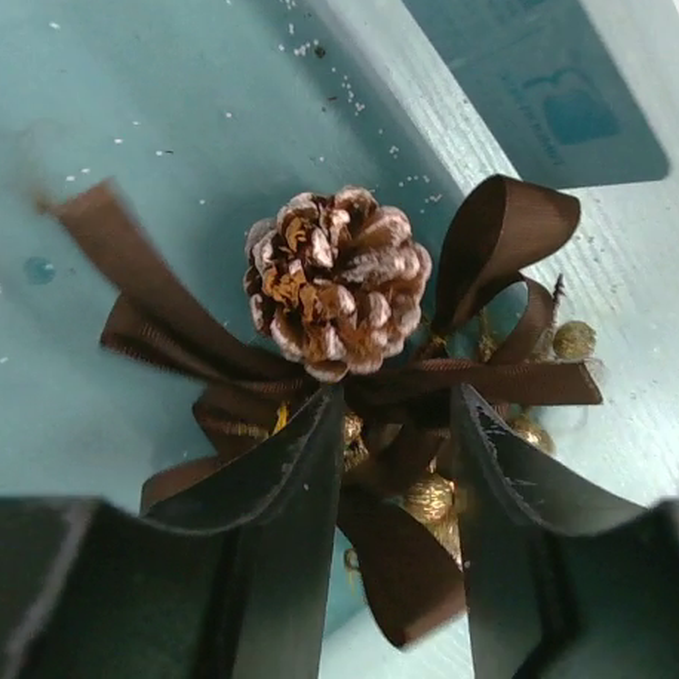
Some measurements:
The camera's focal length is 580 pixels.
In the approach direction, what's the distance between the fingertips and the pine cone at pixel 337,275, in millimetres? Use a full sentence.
The along-axis distance from the fingertips to the pine cone at pixel 337,275 works out to 11 mm.

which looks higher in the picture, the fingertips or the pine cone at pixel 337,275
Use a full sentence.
In the picture, the pine cone at pixel 337,275 appears higher than the fingertips.

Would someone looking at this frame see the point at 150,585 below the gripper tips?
Yes.

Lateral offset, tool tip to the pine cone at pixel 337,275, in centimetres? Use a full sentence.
Taken left-right from the claw, the pine cone at pixel 337,275 is located 1.3 cm left.

